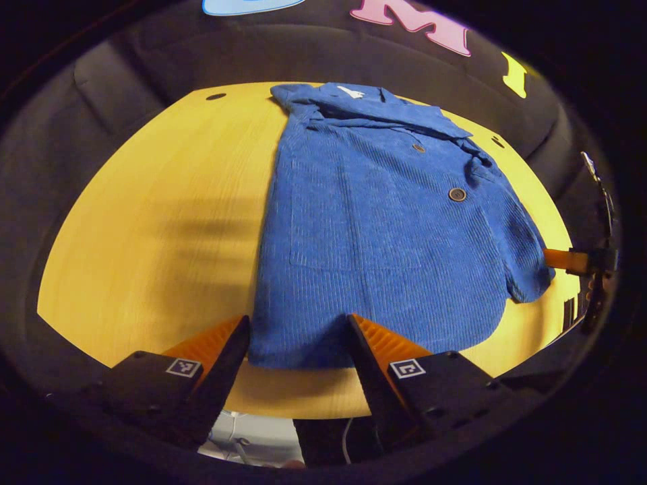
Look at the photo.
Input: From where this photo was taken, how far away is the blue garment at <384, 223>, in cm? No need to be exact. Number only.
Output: 21
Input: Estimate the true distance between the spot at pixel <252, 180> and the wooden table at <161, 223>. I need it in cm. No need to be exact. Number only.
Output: 12
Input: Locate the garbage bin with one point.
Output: Not in the image
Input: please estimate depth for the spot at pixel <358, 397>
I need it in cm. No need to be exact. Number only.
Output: 12
